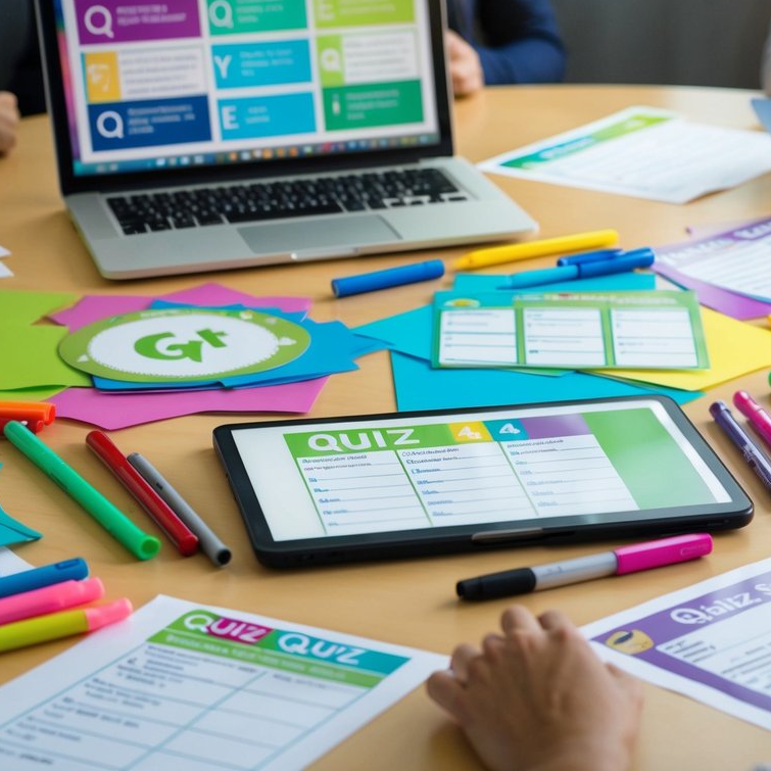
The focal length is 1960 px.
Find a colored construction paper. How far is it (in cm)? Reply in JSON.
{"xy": [501, 387], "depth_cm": 112.2}
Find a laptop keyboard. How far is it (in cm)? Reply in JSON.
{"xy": [281, 199], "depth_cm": 137.2}
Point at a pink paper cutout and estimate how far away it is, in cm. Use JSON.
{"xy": [177, 401], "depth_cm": 110.3}
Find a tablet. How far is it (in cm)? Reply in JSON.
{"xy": [475, 481], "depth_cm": 101.2}
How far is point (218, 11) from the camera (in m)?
1.376
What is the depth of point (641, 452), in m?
1.040
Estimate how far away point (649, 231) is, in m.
1.371
